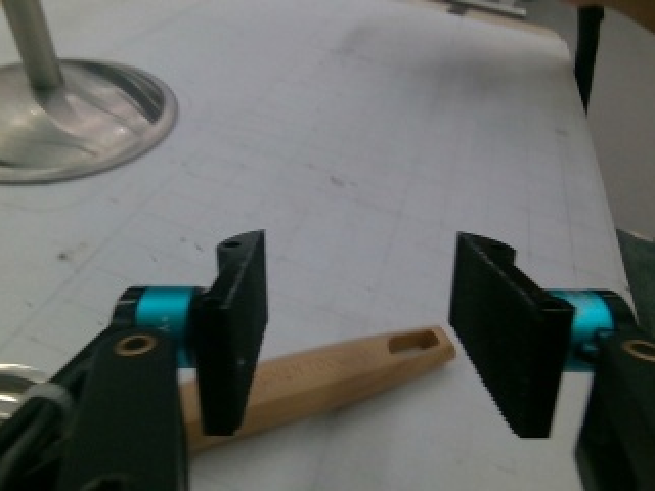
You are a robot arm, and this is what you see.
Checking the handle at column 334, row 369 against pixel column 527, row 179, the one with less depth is the handle at column 334, row 369.
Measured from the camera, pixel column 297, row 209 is 23.9 cm away.
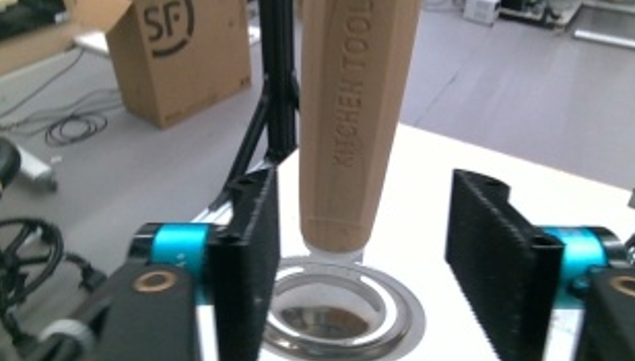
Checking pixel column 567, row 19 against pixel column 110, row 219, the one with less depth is pixel column 110, row 219.
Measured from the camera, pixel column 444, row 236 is 51.8 cm away.
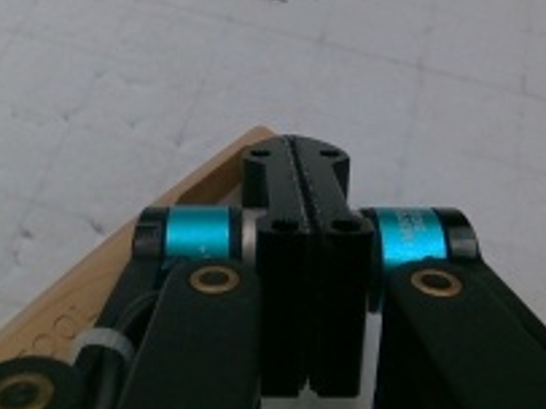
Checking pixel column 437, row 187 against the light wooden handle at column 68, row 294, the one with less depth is the light wooden handle at column 68, row 294.
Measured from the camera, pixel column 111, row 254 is 9.6 cm away.
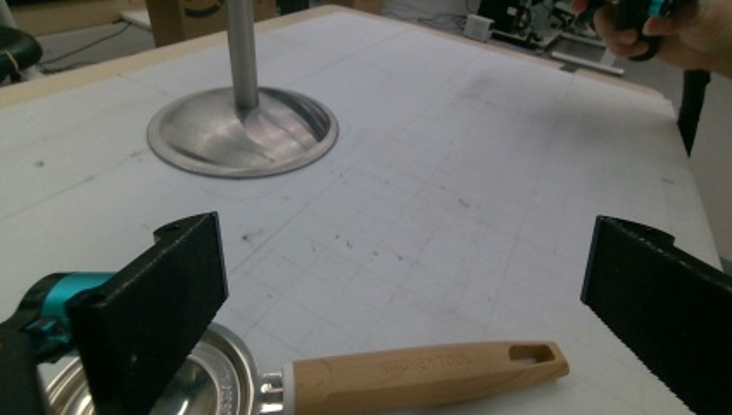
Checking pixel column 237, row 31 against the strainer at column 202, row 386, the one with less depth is the strainer at column 202, row 386.
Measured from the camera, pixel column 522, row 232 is 24.5 cm away.
